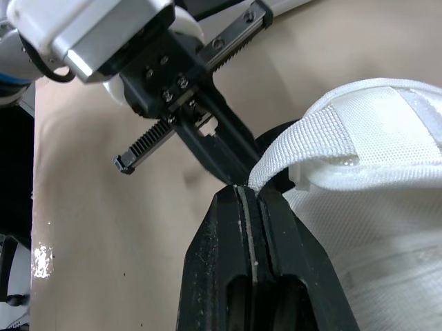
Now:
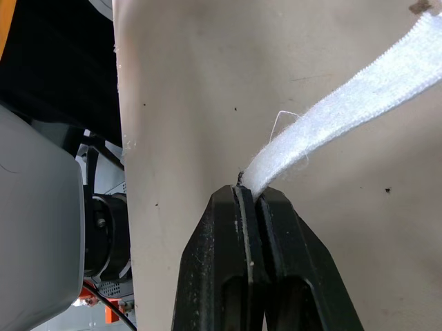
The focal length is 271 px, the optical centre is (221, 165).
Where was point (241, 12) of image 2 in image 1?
[132, 192]
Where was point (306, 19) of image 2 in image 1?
[171, 209]
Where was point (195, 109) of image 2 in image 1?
[94, 267]
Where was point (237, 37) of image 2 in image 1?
[128, 211]
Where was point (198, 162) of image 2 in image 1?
[93, 316]
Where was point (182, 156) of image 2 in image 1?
[81, 309]
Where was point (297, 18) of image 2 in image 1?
[166, 207]
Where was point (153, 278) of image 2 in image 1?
out of view
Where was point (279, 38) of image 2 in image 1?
[154, 220]
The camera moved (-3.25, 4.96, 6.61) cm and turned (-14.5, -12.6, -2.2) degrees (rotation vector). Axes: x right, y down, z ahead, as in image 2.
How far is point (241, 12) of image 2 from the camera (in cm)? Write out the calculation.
In image 1: (132, 192)
Lens distortion: small
Corrected for the turn = (132, 192) rotated by (14.5, 12.6, 2.2) degrees = (195, 121)
Disparity in y = 121 - 12 = 109 px
Pixels from centre = 121 - 165 = -44 px
Depth = (focal length · move down - pixels from centre · move ahead) / disparity = (271 · 4.96 - (-44) · 6.61) / 109 = (1344.16 - (-290.84)) / 109 = 1635 / 109 = 15.0 cm
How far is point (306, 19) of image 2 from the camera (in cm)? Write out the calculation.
In image 1: (171, 209)
Lens distortion: small
Corrected for the turn = (171, 209) rotated by (14.5, 12.6, 2.2) degrees = (231, 139)
Disparity in y = 139 - 19 = 120 px
Pixels from centre = 139 - 165 = -26 px
Depth = (focal length · move down - pixels from centre · move ahead) / disparity = (271 · 4.96 - (-26) · 6.61) / 120 = (1344.16 - (-171.86)) / 120 = 1516.02 / 120 = 12.6 cm
